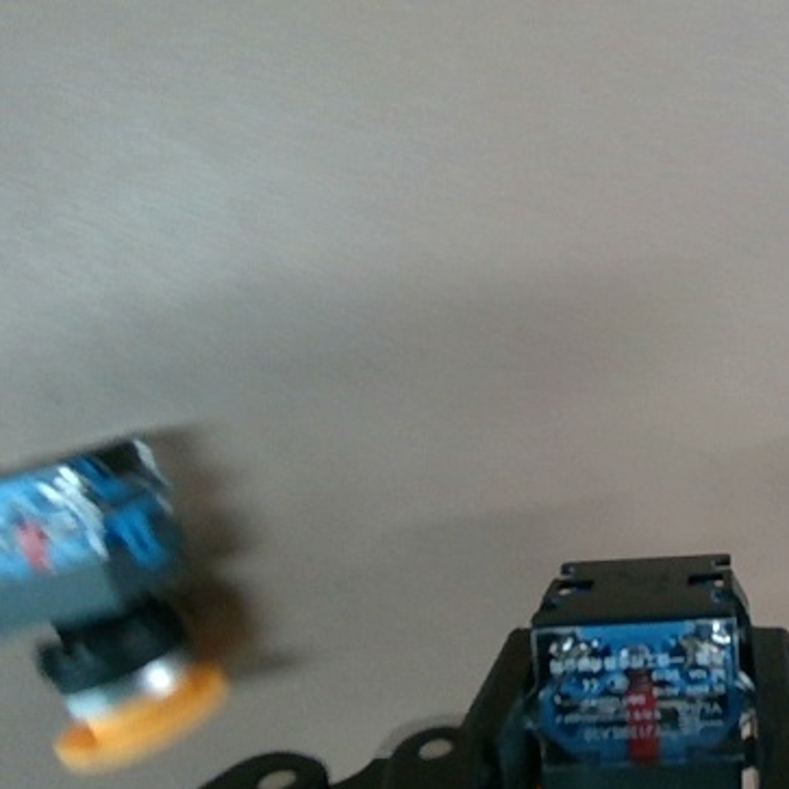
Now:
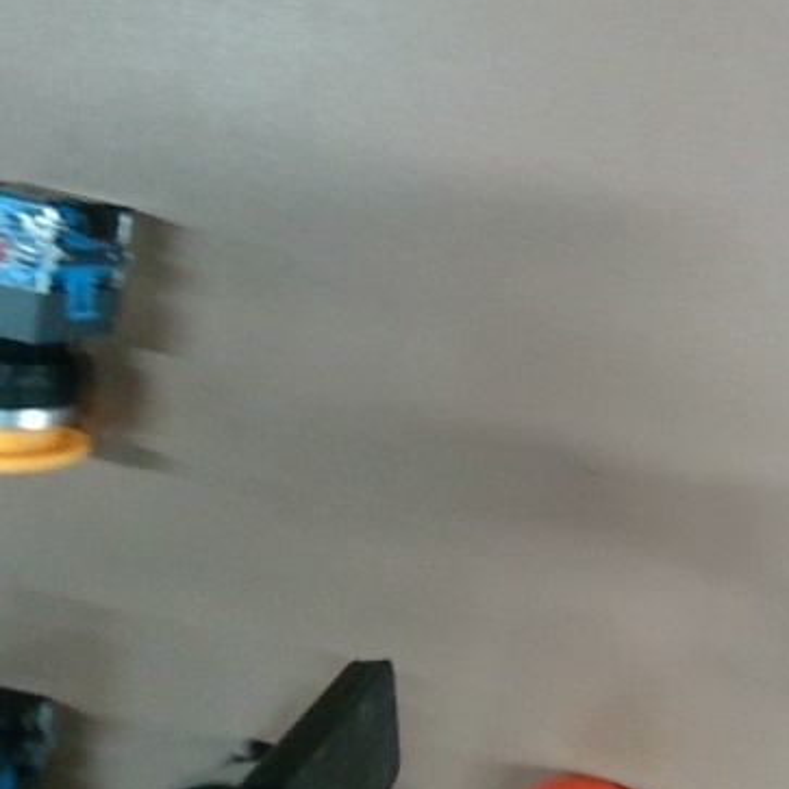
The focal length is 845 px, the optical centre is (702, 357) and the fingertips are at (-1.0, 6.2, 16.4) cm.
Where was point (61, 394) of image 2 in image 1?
[169, 637]
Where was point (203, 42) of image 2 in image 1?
[123, 235]
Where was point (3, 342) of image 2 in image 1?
[91, 616]
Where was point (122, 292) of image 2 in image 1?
[176, 515]
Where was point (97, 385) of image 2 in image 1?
[198, 613]
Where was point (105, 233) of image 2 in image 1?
[129, 467]
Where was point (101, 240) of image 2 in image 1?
[129, 475]
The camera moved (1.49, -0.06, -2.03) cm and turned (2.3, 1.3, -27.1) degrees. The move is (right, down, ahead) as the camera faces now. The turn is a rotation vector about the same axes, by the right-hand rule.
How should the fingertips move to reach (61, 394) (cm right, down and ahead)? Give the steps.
Same point in image 1: (169, 637)
Lens distortion: small
With the camera's turn undone = (169, 637) rotated by (-2.3, -1.3, 27.1) degrees = (59, 392)
Disparity in x = 59 - 61 = -2 px, too small to triangulate
Depth by eye ~ 24.0 cm
Right of the camera ~ -18.4 cm
Down from the camera ~ 1.1 cm
From the fingertips = (right, down, depth) - fingertips = (-18.4, 1.1, 24.0) - (-1.0, 6.2, 16.4) = (-17.4, -5.1, 7.6) cm
Is that point where the fingertips would close? no
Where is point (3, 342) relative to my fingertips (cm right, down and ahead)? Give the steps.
Same point in image 1: (91, 616)
Lens distortion: small
With the camera's turn undone = (91, 616) rotated by (-2.3, -1.3, 27.1) degrees = (-3, 337)
Disparity in x = -3 - 3 = -6 px, too small to triangulate
Depth by eye ~ 23.0 cm
Right of the camera ~ -19.3 cm
Down from the camera ~ -0.4 cm
From the fingertips = (right, down, depth) - fingertips = (-19.3, -0.4, 23.0) - (-1.0, 6.2, 16.4) = (-18.3, -6.6, 6.6) cm
Is that point where the fingertips would close? no
